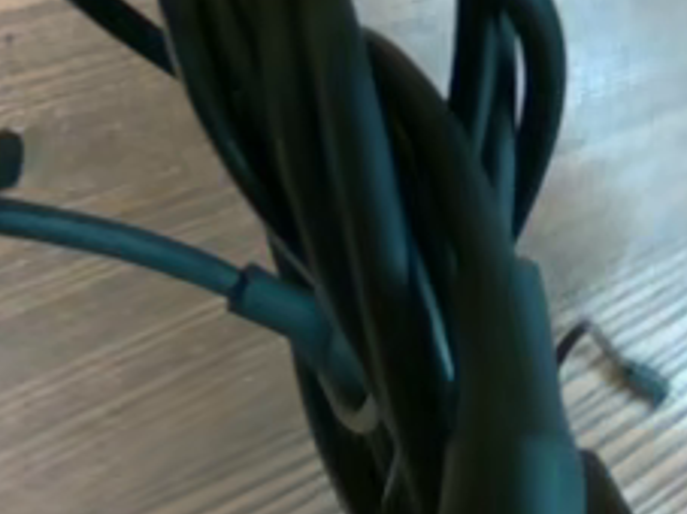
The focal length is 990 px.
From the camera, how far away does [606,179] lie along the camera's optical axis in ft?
1.012

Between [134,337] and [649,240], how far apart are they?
0.554ft

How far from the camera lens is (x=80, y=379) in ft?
0.790

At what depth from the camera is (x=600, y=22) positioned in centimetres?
30.2

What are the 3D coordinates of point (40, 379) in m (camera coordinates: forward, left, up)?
(0.237, 0.066, -0.026)

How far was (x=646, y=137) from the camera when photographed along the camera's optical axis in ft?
1.033

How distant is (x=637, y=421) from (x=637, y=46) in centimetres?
12.5

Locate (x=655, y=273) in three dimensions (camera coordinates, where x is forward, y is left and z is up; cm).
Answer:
(32.2, -10.5, -0.6)

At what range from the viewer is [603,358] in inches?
12.34

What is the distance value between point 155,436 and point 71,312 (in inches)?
1.44

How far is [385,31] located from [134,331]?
101 millimetres

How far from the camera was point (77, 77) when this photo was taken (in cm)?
23.3

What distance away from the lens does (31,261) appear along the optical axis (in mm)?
233

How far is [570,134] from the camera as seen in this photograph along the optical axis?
0.300 m

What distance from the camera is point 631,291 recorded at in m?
0.317

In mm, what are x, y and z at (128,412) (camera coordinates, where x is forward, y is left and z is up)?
(247, 49, -36)
